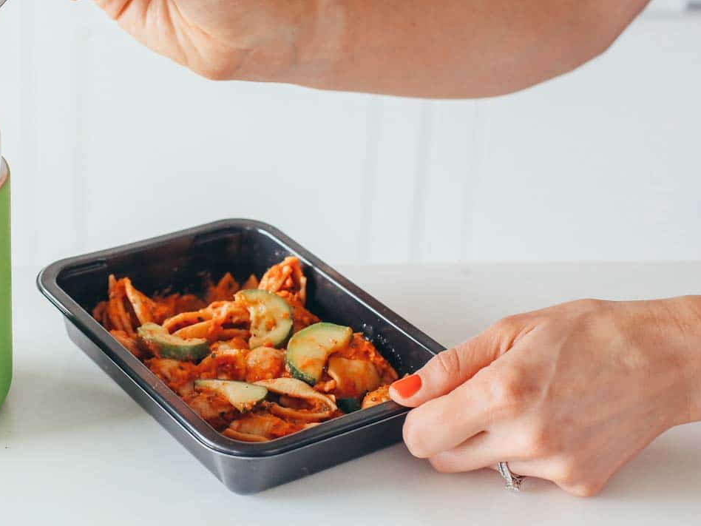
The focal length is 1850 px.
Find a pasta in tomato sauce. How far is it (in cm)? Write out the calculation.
Pixel: (248, 352)
Endpoints: (93, 310), (388, 390)
Size in pixels = sqrt((388 - 93)^2 + (390 - 310)^2) = 306 px
Physical size: about 14.4 cm
Depth = focal length * physical size / size in pixels = 1850 * 14.4 / 306 = 87.1 cm
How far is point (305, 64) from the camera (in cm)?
102.3
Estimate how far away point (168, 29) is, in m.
1.01
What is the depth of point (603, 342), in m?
0.83
